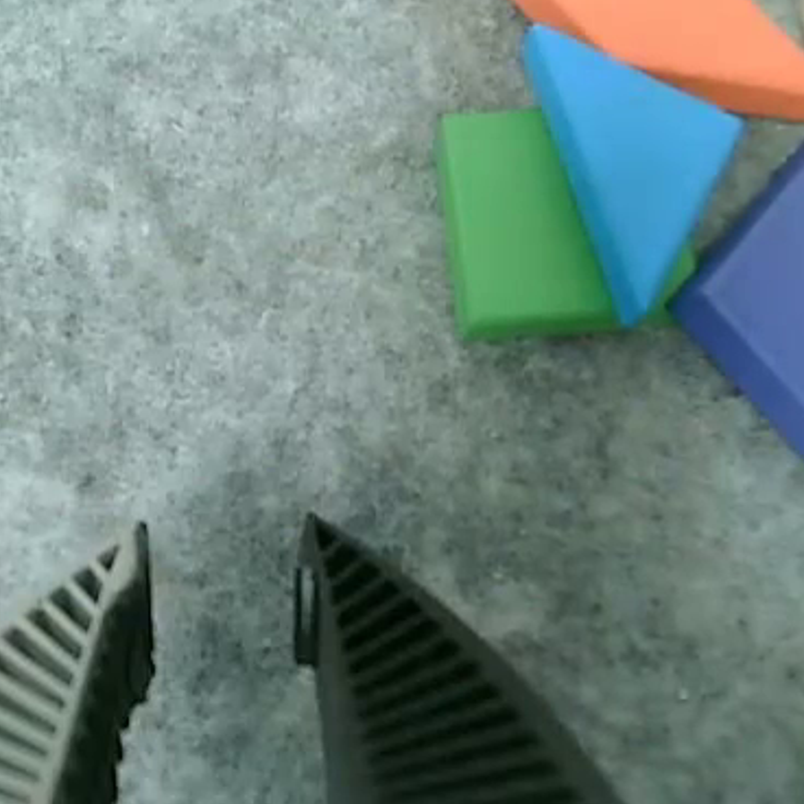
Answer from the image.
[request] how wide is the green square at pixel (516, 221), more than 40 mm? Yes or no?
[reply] No
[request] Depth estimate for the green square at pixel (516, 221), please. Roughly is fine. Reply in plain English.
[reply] 142 mm or so.
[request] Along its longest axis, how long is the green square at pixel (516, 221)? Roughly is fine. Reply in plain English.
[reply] Somewhere around 34 mm.
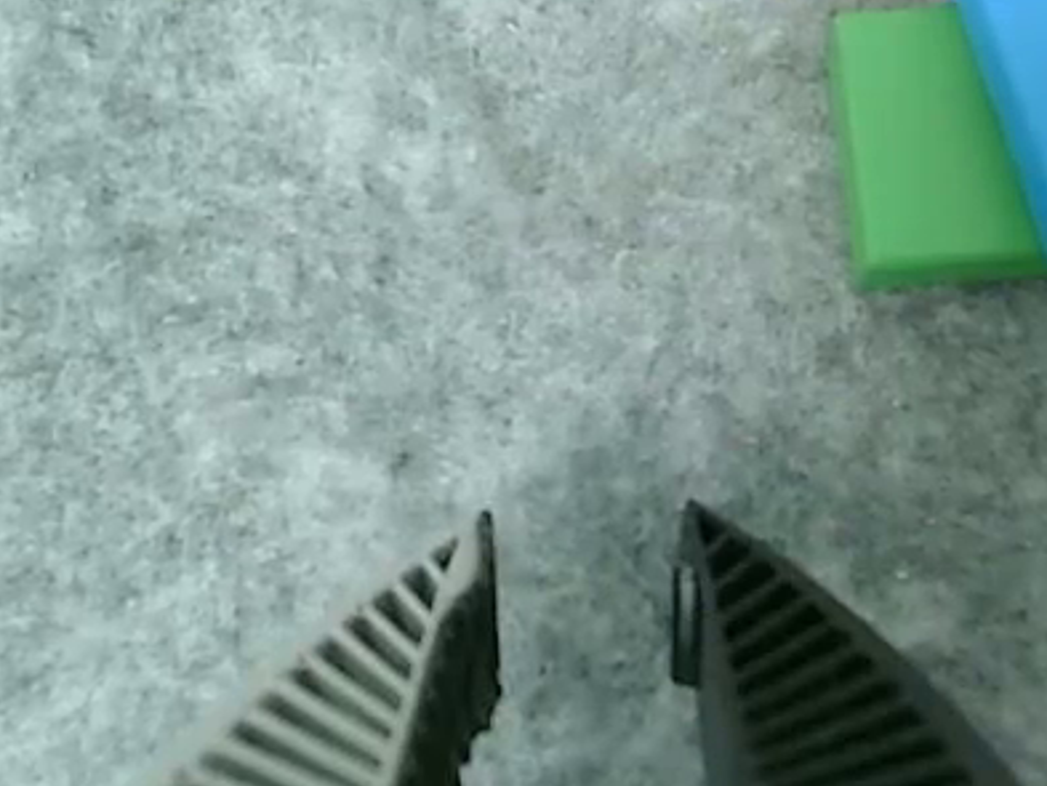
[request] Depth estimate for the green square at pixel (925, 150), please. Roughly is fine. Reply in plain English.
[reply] 143 mm or so.
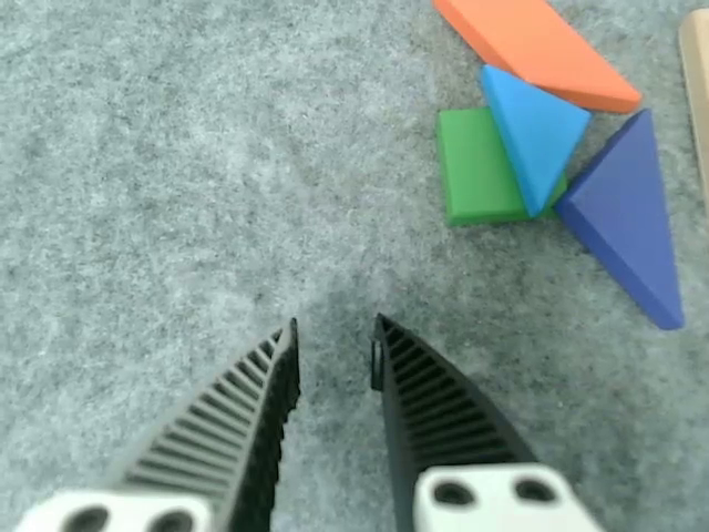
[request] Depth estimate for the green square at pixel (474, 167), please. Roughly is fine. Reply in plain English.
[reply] 143 mm or so.
